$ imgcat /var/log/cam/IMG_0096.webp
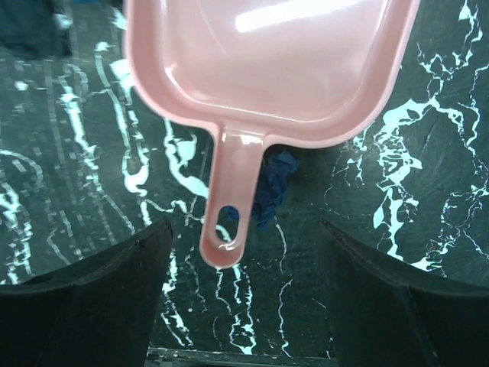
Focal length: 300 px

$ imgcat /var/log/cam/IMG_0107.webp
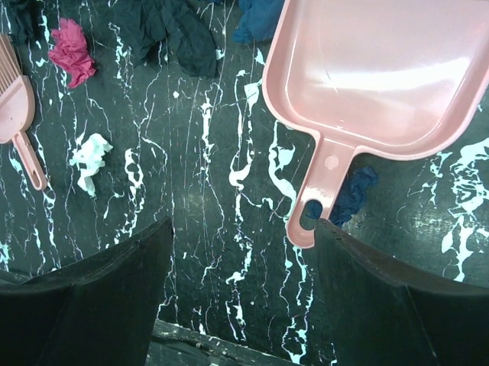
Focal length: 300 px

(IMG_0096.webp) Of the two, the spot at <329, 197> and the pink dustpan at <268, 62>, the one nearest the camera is the pink dustpan at <268, 62>.
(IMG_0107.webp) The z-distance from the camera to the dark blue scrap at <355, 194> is 22 cm.
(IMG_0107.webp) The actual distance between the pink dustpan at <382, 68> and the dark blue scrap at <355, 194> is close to 9 cm.
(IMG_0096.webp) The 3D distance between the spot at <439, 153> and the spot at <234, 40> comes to 14 cm.
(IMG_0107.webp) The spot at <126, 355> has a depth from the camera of 9 cm.
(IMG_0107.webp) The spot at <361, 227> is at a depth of 24 cm.
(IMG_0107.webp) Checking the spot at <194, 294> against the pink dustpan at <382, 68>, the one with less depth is the pink dustpan at <382, 68>.
